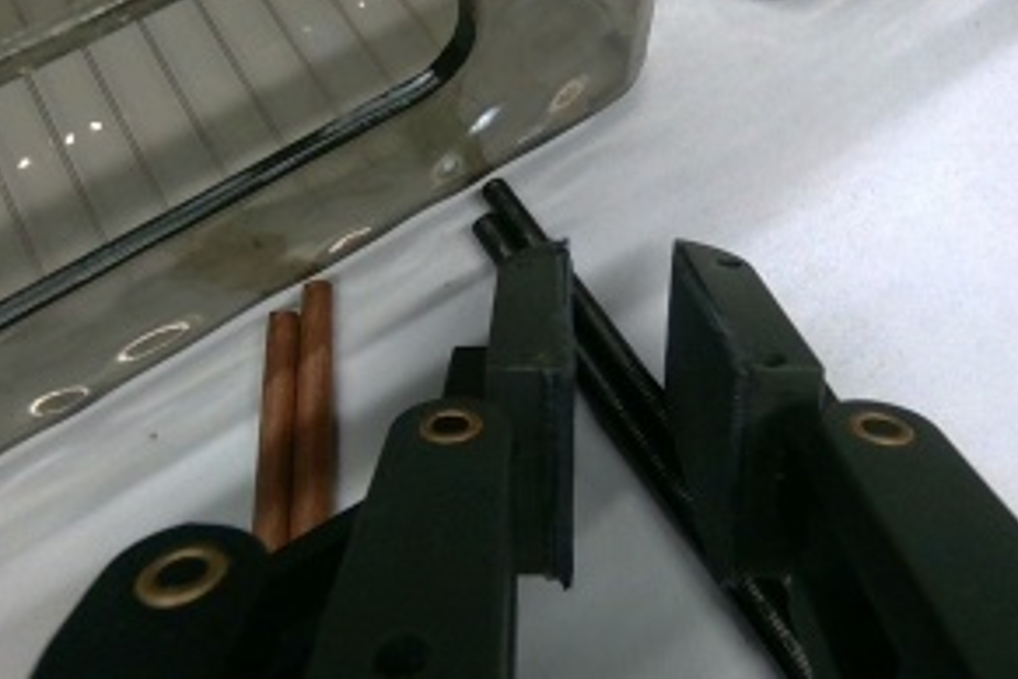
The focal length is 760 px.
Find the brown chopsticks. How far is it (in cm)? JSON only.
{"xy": [295, 400], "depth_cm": 11.2}
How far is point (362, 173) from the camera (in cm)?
10.2
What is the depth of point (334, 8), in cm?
13.7
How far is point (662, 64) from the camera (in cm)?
13.4
